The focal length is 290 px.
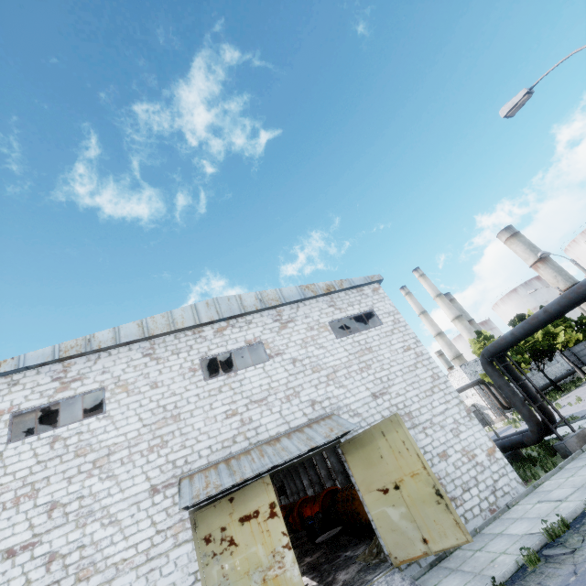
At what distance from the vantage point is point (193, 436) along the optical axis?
35.3 ft

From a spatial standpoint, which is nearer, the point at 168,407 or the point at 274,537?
the point at 274,537

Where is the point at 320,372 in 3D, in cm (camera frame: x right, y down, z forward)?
(126, 356, 1319)

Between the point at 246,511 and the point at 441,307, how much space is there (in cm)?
6634

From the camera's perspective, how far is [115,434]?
10.4m

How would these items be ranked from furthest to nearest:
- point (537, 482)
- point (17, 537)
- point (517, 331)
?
1. point (517, 331)
2. point (537, 482)
3. point (17, 537)

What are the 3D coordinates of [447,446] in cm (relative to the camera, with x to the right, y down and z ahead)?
(639, 635, 1213)

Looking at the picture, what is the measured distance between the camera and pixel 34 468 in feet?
30.9

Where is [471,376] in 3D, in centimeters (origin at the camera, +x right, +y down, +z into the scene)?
(2484, 1169, 4088)

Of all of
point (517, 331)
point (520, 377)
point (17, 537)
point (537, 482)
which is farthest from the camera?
point (520, 377)

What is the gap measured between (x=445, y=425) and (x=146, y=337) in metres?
13.4

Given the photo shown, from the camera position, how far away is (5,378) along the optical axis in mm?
10844

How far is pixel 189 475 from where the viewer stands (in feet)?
32.4

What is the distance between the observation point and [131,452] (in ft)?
33.2

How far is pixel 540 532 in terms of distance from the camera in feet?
25.0

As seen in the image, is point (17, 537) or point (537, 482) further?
point (537, 482)

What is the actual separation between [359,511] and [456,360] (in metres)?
59.5

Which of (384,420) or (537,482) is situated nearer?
(384,420)

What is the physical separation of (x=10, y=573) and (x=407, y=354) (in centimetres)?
1562

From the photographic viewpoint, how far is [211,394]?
1179cm

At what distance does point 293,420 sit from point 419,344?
7.73 metres

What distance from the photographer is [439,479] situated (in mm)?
11305

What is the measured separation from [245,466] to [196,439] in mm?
2317
